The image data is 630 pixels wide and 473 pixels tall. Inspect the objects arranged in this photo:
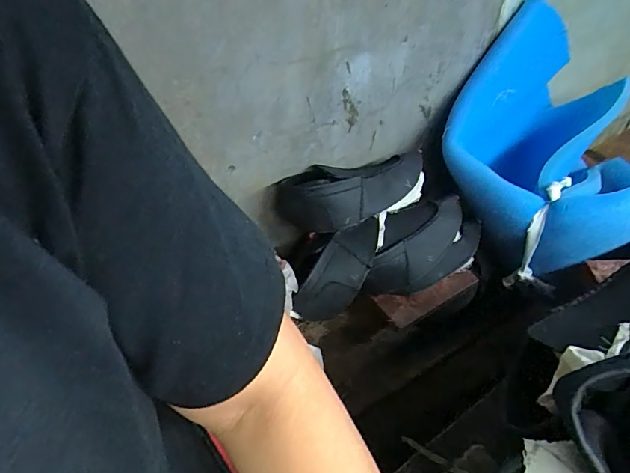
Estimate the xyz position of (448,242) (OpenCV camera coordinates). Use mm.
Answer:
(229, 10, 756)

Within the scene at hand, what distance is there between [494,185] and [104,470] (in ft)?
2.43

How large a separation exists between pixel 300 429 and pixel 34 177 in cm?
18.8

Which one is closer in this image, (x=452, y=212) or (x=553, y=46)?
(x=452, y=212)

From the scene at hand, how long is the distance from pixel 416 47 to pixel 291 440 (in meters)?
0.71

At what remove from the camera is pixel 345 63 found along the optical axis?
704mm

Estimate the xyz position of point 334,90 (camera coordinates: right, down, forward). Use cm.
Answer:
(3.2, -23.8, 71.9)

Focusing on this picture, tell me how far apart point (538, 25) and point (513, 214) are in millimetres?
374

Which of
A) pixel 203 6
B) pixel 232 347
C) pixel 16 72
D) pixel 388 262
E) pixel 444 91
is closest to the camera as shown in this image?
pixel 16 72

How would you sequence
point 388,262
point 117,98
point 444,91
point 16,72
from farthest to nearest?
point 444,91, point 388,262, point 117,98, point 16,72

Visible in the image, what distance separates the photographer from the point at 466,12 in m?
0.78

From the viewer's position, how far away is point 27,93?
121mm

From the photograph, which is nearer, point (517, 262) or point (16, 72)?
point (16, 72)

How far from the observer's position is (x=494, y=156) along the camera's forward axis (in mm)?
976

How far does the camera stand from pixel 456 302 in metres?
0.79

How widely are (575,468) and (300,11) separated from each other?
0.62 m

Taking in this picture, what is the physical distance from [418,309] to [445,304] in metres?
0.07

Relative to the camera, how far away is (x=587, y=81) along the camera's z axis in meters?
1.20

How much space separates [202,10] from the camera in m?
0.54

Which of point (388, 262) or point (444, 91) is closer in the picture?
point (388, 262)

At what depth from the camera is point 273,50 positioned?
2.052 ft

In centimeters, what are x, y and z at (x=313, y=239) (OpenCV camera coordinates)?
(-0.3, 0.6, 77.0)

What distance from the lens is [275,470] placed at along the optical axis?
25.3 centimetres
